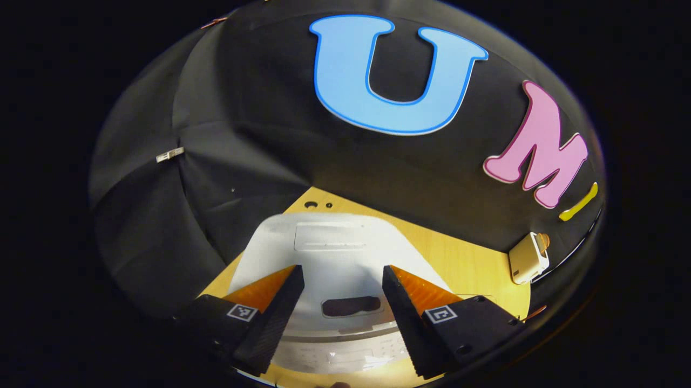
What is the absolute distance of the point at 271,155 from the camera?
50.1 centimetres

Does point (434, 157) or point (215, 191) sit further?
point (215, 191)

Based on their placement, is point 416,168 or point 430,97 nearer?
point 430,97

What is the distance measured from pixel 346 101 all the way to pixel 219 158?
0.463 metres

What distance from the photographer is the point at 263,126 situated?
1.342 ft

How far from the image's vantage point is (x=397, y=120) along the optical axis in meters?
0.292

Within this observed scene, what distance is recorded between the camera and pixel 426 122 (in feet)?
0.893

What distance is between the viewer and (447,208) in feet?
1.426

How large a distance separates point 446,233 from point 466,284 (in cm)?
22.7

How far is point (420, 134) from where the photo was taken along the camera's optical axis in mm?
297

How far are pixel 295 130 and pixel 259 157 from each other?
193 mm

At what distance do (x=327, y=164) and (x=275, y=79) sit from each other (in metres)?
0.301

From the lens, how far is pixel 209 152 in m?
0.423

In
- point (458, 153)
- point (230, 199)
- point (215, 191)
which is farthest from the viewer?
point (230, 199)

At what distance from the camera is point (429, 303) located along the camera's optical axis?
83 mm

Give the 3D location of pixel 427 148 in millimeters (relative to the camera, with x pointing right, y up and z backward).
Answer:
(172, 125, -321)

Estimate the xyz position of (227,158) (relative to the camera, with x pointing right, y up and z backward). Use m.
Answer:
(-0.403, 0.163, -0.473)

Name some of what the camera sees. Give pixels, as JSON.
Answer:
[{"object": "toaster", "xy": [529, 257]}, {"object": "white cooker", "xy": [335, 259]}, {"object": "button", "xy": [351, 306]}]
